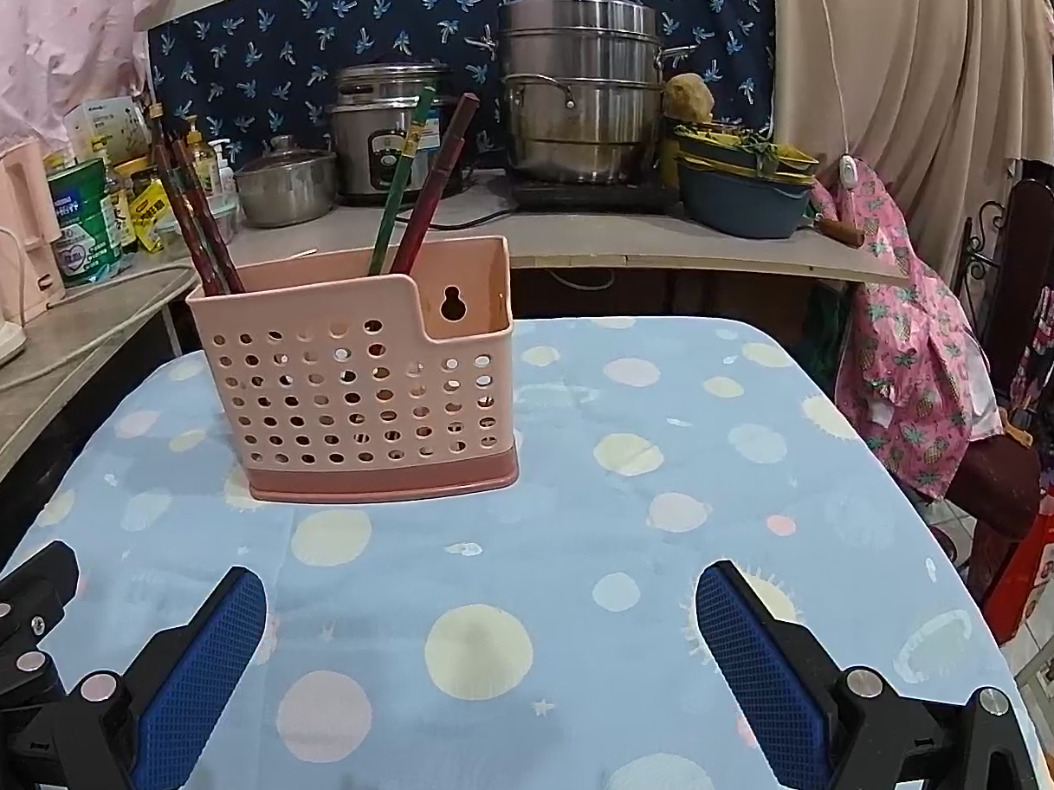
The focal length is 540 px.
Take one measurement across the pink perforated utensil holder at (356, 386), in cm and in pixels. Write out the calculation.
True span ≈ 16.0 cm
Edges: (344, 251), (374, 500)
Span in the image = √((374 - 344)² + (500 - 251)²) = 251 px
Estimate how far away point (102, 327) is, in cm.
47.6
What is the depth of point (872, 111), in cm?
81.8
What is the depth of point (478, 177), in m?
1.085
